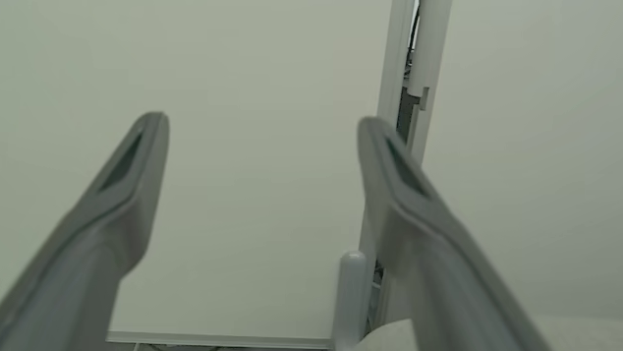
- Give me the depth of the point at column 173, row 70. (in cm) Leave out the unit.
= 61.4
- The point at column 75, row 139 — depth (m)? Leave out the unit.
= 0.636
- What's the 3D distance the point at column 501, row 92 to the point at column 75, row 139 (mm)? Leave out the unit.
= 593
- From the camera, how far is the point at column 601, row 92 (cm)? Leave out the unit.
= 69.2
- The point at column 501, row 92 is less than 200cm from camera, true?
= Yes.
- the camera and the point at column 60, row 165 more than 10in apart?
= Yes.
